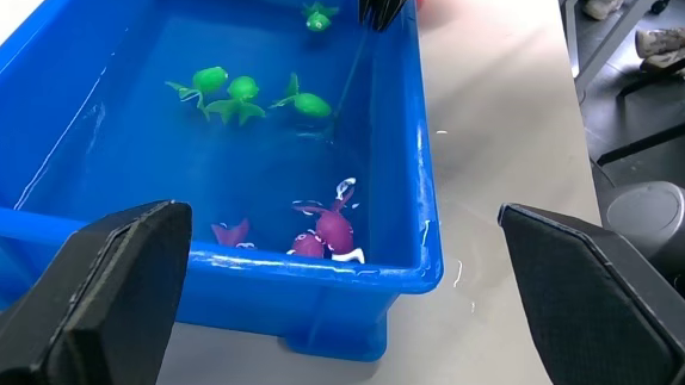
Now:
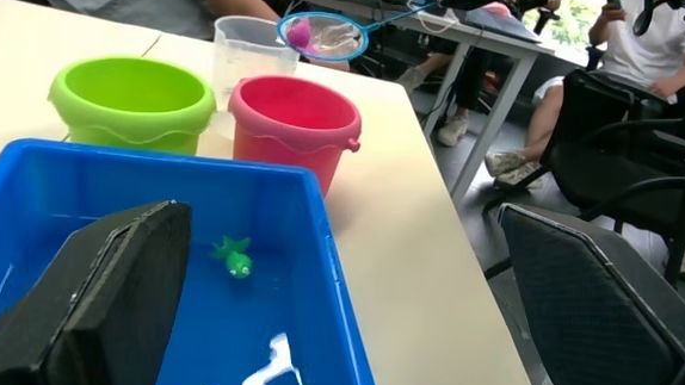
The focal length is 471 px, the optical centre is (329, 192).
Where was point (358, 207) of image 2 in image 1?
[458, 13]
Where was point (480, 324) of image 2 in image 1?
[557, 124]
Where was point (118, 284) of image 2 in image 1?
on the gripper
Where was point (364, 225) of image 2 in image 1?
[461, 28]
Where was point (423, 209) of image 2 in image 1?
[527, 23]
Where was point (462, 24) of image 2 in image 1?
out of view
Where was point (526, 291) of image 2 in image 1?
on the gripper
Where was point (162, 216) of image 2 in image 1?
on the gripper
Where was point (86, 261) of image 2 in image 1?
on the gripper
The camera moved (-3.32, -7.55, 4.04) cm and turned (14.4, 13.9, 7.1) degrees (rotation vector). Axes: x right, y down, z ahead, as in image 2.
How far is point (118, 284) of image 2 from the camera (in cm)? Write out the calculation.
Match in image 1: it moves with the camera, so can't triangulate
Depth ≈ 6.3 cm
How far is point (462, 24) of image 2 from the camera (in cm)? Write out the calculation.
Match in image 1: out of view, so can't triangulate
Depth ≈ 123.2 cm
